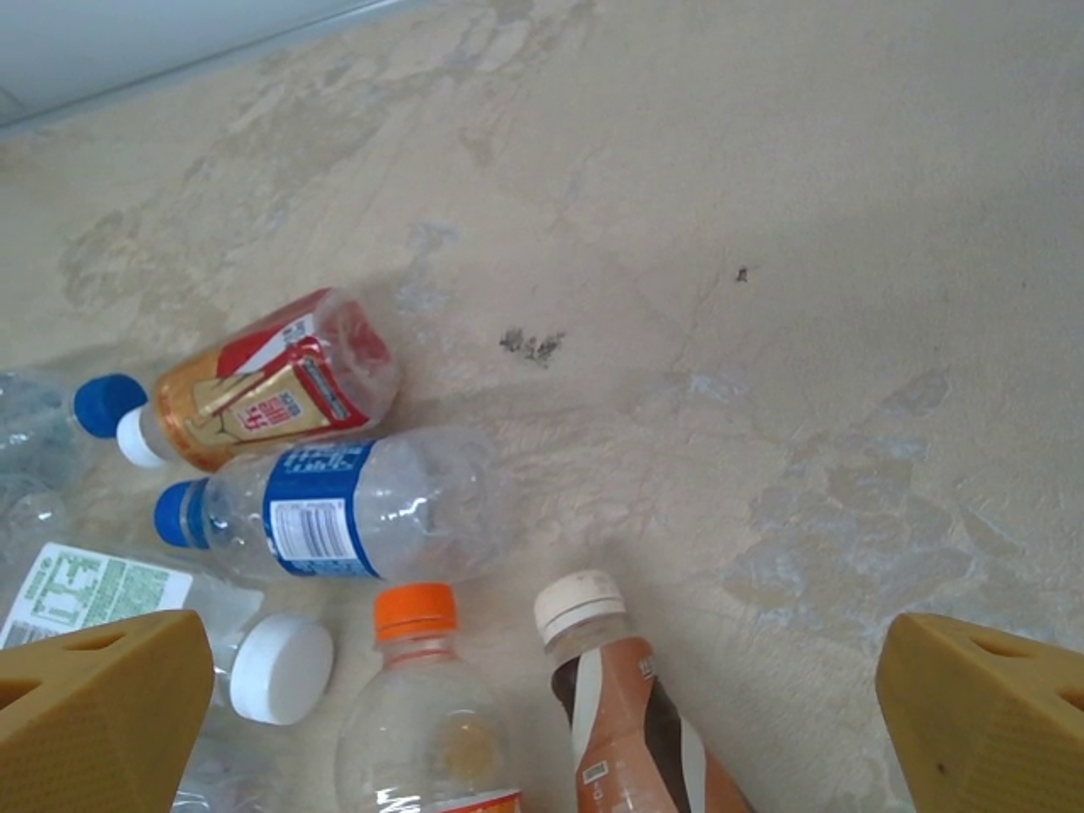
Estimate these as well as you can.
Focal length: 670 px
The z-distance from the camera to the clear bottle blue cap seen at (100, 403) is thirty-three centimetres.
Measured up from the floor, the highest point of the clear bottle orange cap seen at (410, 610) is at four centimetres.
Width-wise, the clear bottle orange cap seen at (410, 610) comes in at two centimetres.
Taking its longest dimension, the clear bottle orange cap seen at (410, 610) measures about three centimetres.
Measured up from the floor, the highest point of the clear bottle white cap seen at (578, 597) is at three centimetres.
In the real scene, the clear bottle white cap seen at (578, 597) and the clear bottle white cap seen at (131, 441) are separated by twenty-three centimetres, point to point.
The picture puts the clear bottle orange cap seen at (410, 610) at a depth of twenty-four centimetres.
